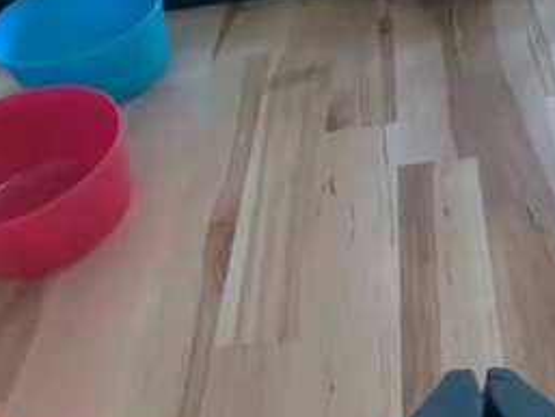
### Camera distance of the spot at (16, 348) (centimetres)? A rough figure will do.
37 cm

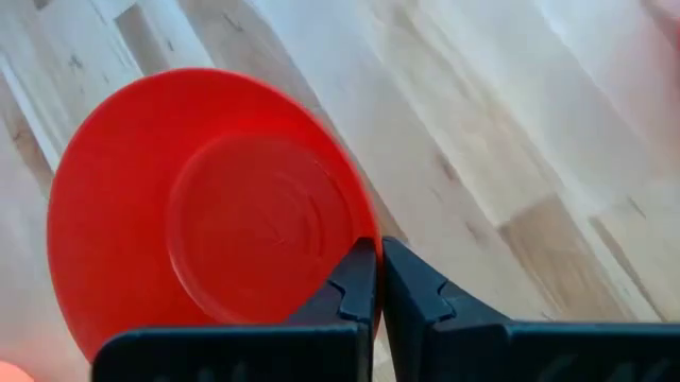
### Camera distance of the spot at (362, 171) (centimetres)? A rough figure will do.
20 cm

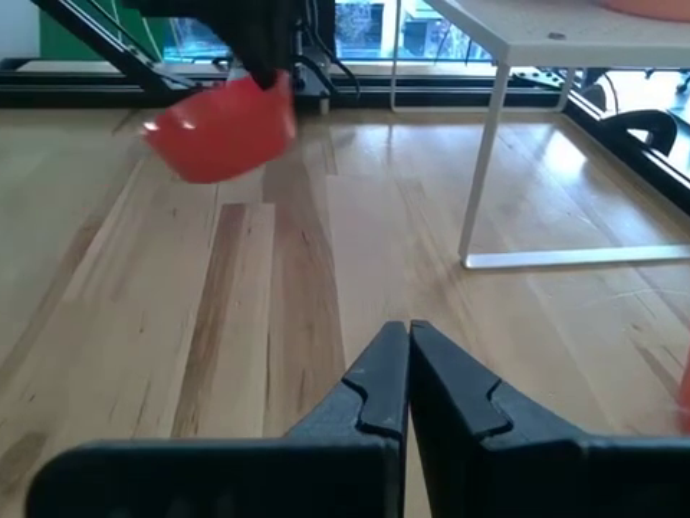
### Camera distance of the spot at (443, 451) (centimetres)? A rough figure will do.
7 cm

